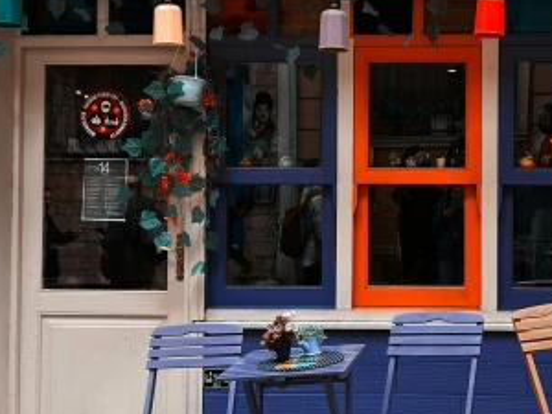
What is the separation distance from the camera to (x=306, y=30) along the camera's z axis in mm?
7198

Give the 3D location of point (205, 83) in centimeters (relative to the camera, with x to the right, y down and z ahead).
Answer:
(-41, -72, 701)

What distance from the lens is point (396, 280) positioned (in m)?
7.17

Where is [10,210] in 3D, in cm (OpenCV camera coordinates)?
(-158, 2, 737)

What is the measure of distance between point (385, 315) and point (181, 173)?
4.78 feet

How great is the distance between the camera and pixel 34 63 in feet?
24.4

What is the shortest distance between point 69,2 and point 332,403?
3133 mm

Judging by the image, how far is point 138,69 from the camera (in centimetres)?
736

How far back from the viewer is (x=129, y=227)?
24.3 ft

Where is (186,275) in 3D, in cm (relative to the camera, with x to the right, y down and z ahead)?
(-52, 40, 717)

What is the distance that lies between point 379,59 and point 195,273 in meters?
1.67

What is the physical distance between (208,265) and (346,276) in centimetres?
84

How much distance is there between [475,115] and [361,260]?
111cm

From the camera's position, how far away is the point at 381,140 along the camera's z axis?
7132 millimetres

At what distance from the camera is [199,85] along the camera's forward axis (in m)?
6.95

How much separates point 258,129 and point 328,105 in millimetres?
456

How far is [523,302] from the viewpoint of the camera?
699 cm

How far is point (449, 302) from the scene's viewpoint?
710 centimetres
